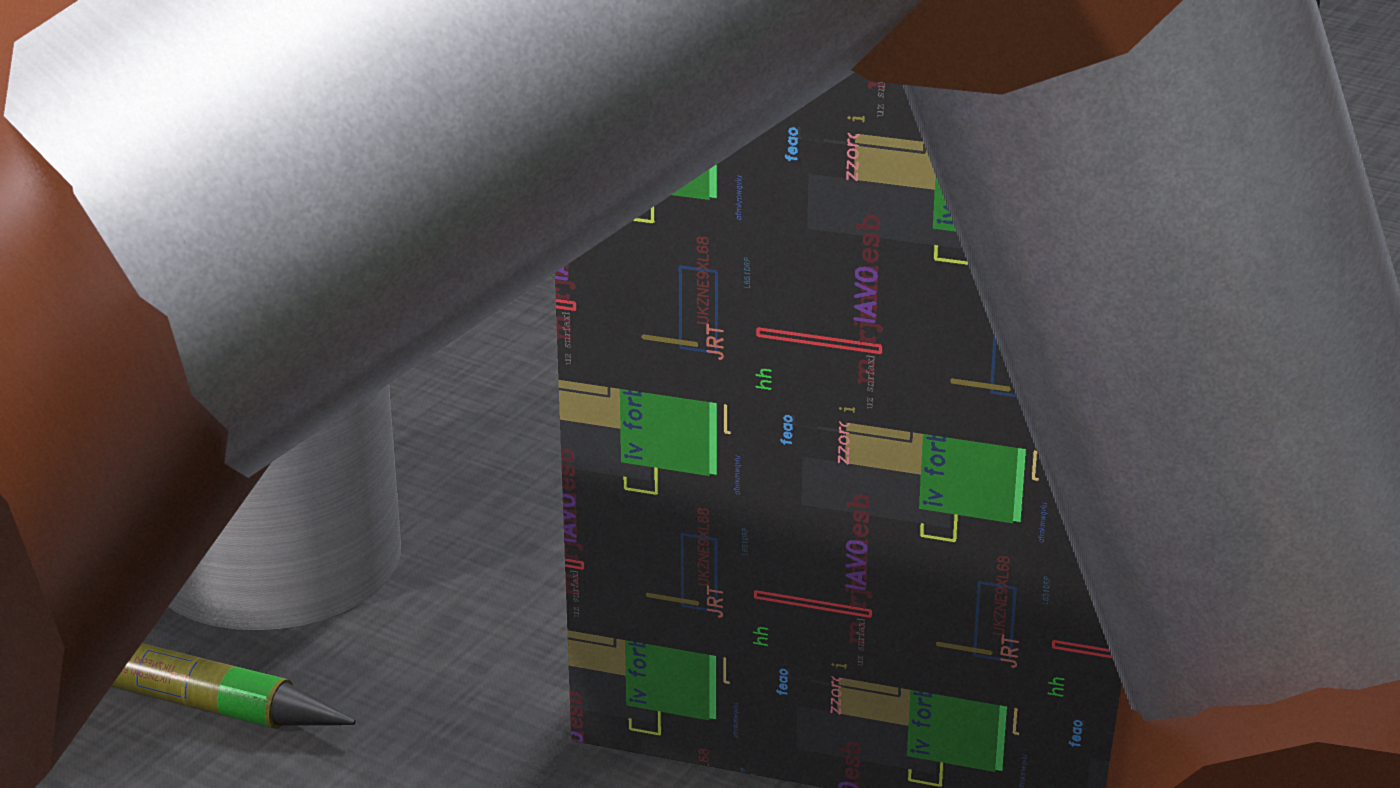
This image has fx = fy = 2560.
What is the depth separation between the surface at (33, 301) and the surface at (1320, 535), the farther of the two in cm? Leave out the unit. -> 14.9
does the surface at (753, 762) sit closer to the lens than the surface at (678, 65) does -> no
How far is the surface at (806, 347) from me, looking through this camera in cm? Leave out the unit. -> 67.7
